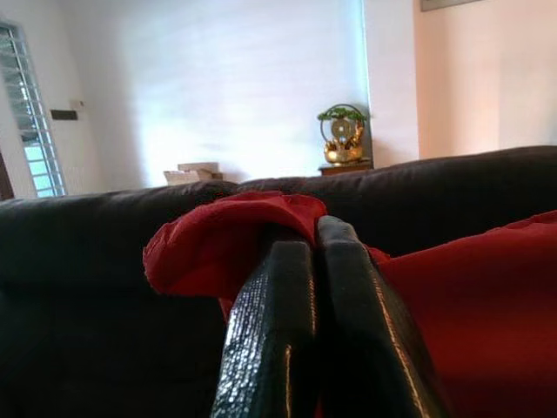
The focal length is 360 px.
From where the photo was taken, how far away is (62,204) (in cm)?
84.8

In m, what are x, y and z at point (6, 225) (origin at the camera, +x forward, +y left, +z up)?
(0.854, 0.668, -0.040)

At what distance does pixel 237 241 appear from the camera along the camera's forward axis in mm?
96

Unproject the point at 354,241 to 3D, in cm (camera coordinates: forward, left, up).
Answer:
(7.6, -1.6, -0.7)

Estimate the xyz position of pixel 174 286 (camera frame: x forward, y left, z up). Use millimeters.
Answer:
(98, 30, -21)

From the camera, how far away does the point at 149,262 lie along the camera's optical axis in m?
0.10

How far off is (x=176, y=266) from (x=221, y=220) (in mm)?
17

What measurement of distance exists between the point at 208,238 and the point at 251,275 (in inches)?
1.13

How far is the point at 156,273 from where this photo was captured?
96 mm

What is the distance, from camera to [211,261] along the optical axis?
98 mm

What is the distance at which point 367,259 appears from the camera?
70 mm

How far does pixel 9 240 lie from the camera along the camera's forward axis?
84.7cm

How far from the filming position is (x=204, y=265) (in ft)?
0.32

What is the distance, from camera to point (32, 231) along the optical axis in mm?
836
